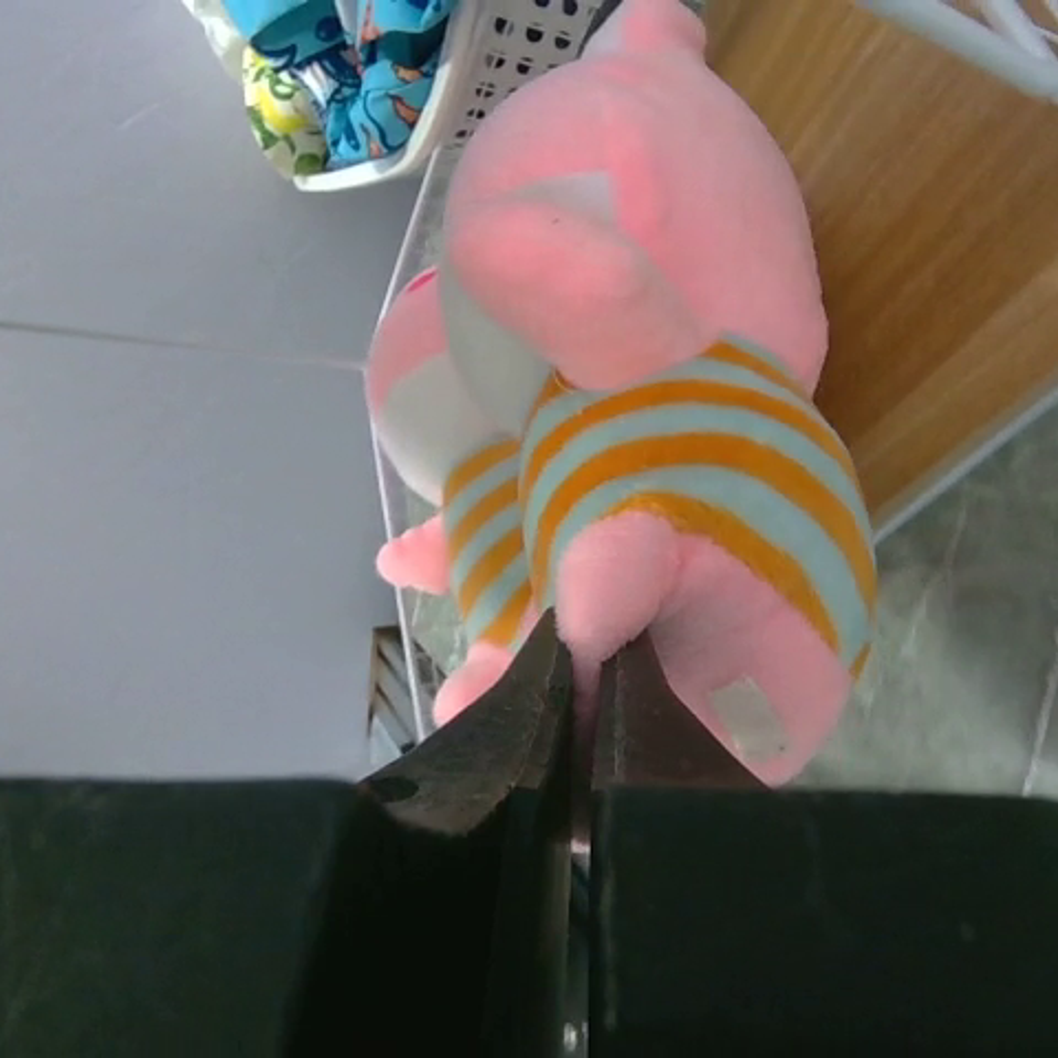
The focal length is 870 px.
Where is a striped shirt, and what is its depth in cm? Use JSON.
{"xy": [719, 446], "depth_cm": 14.9}
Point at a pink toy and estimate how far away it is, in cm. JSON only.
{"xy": [631, 225], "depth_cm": 15.8}
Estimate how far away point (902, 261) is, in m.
0.220
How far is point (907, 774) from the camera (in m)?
0.236
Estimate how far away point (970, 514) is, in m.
0.218
